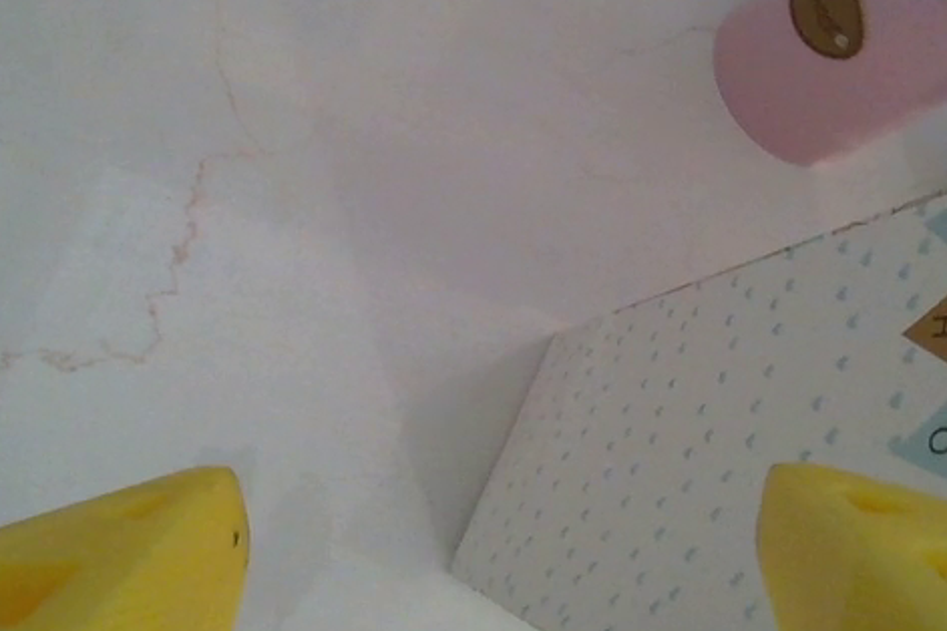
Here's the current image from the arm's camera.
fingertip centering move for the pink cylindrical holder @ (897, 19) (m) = 0.167 to the right and 0.002 up
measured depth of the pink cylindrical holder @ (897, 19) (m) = 0.329
